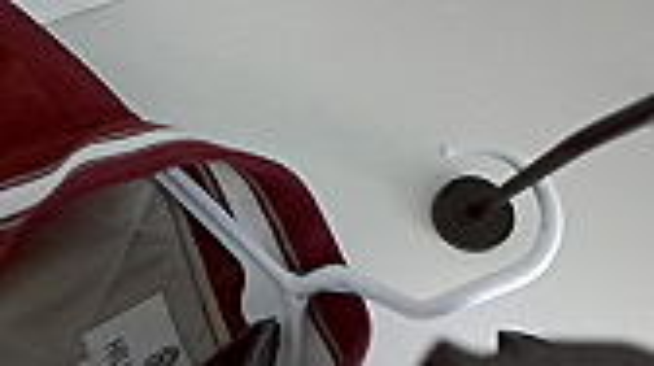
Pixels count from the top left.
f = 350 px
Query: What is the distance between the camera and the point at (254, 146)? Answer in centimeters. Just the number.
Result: 22.9
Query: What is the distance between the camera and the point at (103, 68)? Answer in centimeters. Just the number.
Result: 23.9
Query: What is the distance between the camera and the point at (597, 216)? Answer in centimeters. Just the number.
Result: 23.5
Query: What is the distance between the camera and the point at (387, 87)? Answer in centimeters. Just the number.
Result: 24.2
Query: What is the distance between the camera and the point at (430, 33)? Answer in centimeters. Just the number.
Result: 25.4
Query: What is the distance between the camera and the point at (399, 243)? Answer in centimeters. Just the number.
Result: 21.9
